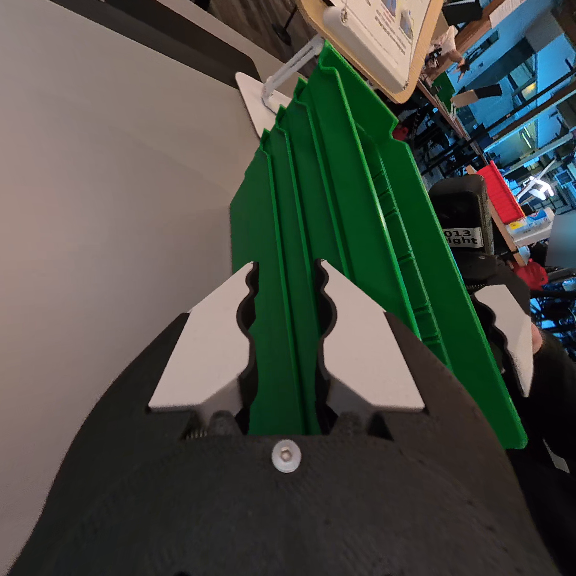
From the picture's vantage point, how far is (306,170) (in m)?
0.175

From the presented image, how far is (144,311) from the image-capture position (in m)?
0.207

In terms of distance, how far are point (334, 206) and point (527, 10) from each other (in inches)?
314.14

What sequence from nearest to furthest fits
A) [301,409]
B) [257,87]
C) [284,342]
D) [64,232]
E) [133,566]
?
[133,566], [301,409], [284,342], [64,232], [257,87]

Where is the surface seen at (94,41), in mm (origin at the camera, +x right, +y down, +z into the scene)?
(-220, -279, 274)

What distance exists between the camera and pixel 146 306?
209 millimetres

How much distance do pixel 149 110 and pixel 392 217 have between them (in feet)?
1.005

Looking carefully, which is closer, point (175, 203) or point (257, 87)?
point (175, 203)

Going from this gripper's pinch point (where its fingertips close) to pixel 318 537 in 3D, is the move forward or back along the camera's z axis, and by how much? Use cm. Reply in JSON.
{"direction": "back", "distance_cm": 11.2}

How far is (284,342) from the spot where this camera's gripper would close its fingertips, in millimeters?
51

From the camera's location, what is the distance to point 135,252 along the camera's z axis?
220 mm

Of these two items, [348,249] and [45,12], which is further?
[45,12]

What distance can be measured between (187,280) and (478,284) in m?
0.280

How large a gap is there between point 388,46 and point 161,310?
50.6cm

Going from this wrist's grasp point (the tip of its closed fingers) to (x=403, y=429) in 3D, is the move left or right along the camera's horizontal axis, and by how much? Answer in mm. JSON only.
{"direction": "right", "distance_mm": 27}

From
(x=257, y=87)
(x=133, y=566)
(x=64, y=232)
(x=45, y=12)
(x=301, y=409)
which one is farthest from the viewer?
(x=257, y=87)

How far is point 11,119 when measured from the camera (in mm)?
198

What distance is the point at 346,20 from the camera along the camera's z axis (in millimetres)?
295

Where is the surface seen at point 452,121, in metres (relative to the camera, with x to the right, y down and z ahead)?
(2.054, -2.080, 3.011)

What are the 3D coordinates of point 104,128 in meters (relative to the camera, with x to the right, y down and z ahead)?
(-0.186, -0.162, 0.244)

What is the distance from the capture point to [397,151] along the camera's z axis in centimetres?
24.0

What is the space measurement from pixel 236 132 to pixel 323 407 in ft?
1.320

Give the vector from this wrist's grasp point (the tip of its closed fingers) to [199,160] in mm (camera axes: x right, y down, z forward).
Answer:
(-113, -147, 155)

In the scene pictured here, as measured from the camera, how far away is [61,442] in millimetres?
152

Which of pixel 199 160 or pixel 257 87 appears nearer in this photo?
pixel 199 160

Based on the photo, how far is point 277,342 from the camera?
16.3 centimetres

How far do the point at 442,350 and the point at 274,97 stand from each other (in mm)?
534
